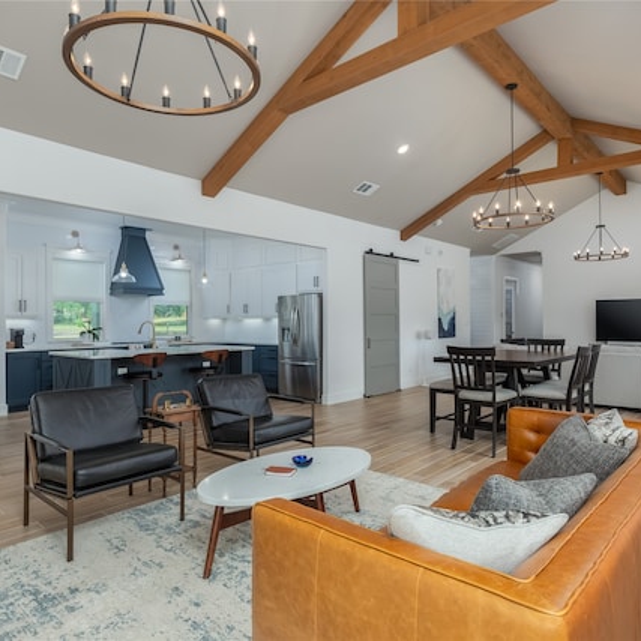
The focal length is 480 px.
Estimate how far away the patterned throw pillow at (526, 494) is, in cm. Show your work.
Edges: (475, 496), (591, 494)
Physical size ≈ 32.1 cm
Size in pixels = √((591 − 475)² + (496 − 494)²) = 116 px
Depth = focal length × physical size / size in pixels = 480 × 32.1 / 116 = 132.8 cm
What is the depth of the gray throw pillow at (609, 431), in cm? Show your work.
Edges: (588, 431), (637, 431)
Physical size ≈ 22.0 cm
Size in pixels = 637 − 588 = 49 px
Depth = focal length × physical size / size in pixels = 480 × 22.0 / 49 = 215.5 cm
